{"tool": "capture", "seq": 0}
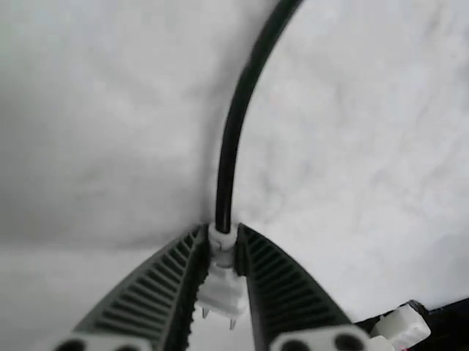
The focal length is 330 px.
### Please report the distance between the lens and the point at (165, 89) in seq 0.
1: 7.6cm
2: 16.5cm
1: 7.6cm

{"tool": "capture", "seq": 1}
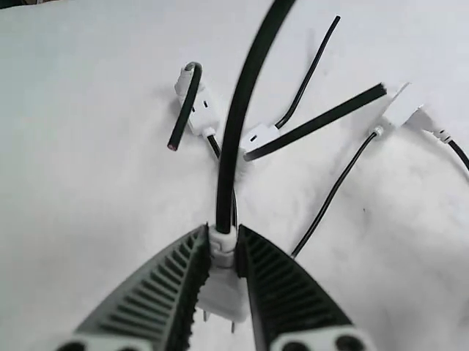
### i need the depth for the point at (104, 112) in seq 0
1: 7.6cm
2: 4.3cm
1: 7.6cm

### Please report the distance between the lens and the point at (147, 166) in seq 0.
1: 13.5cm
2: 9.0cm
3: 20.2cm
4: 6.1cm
2: 9.0cm

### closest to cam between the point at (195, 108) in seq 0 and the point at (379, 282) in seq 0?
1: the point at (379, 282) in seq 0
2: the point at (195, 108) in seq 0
2: the point at (195, 108) in seq 0

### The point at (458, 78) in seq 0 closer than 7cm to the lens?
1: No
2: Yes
1: No

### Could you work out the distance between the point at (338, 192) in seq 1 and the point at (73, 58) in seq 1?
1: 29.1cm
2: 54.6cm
1: 29.1cm

